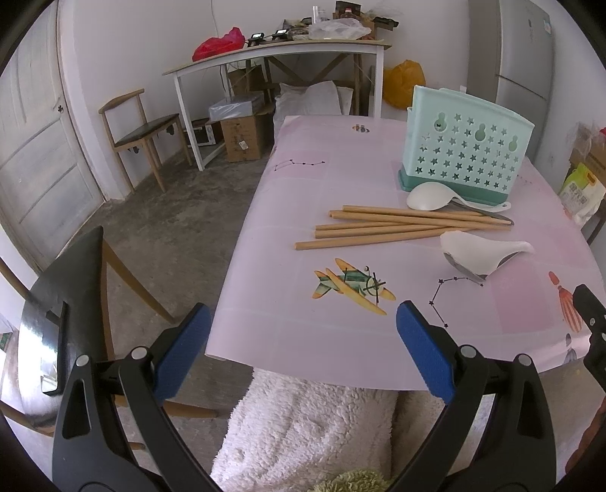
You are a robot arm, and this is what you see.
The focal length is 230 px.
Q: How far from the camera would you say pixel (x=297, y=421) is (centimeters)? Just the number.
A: 13.3
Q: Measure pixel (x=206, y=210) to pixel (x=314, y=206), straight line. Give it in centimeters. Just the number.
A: 94.2
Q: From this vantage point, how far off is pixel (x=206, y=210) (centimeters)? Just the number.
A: 106.8
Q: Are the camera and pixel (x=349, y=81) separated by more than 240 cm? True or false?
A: false
